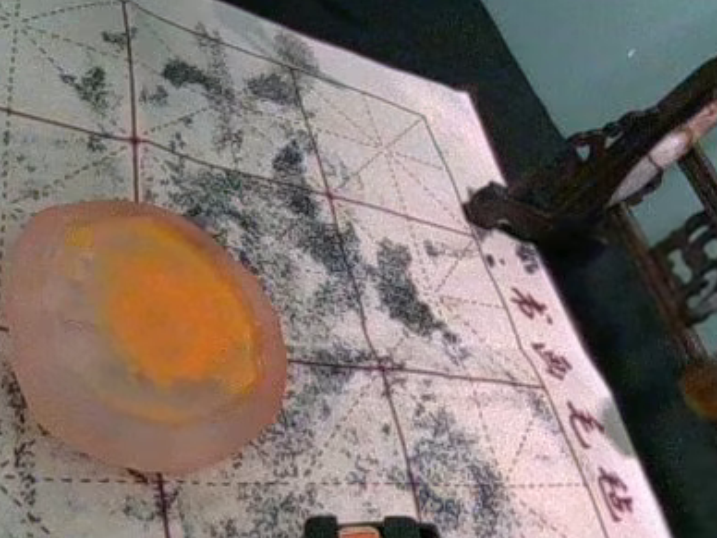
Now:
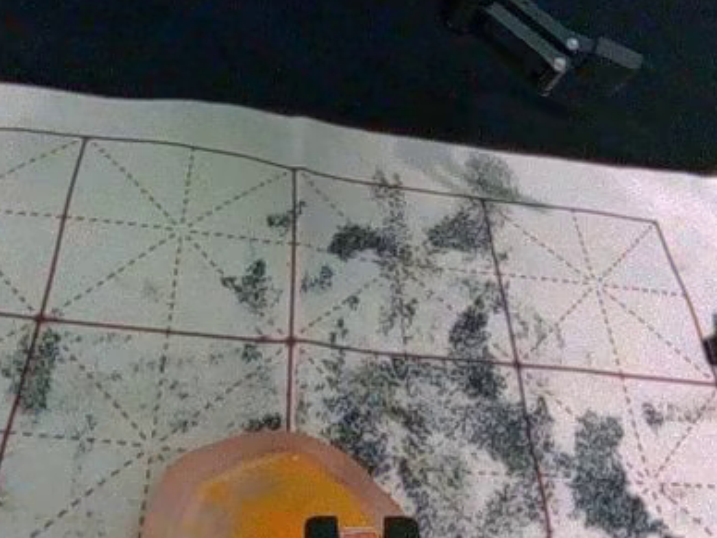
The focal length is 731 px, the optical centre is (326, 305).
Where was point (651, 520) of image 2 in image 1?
[435, 320]
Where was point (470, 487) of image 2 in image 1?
[299, 279]
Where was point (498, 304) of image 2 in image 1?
[310, 148]
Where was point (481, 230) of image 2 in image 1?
[291, 91]
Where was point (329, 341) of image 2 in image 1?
[170, 147]
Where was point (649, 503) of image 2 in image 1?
[433, 308]
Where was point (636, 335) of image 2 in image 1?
[416, 191]
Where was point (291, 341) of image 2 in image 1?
[134, 140]
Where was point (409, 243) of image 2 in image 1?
[232, 87]
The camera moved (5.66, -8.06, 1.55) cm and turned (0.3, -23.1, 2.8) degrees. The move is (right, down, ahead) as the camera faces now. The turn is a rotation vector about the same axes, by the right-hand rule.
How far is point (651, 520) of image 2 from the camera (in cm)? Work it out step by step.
Match in image 1: (435, 320)
Lens distortion: small
Without the rotation = (435, 320) rotated by (-0.3, 23.1, -2.8) degrees = (776, 312)
Disparity in y = 312 - 520 = -208 px
Pixels from centre = 312 - 305 = 7 px
Depth = (focal length · move down - pixels from centre · move ahead) / disparity = (731 · (-8.06) - 7 · 1.55) / (-208) = (-5891.86 - 10.85) / (-208) = -5902.71 / (-208) = 28.4 cm
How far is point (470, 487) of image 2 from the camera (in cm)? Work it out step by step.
Match in image 1: (299, 279)
Lens distortion: small
Without the rotation = (299, 279) rotated by (-0.3, 23.1, -2.8) degrees = (605, 275)
Disparity in y = 275 - 487 = -212 px
Pixels from centre = 275 - 305 = -30 px
Depth = (focal length · move down - pixels from centre · move ahead) / disparity = (731 · (-8.06) - (-30) · 1.55) / (-212) = (-5891.86 - (-46.5)) / (-212) = -5845.36 / (-212) = 27.6 cm
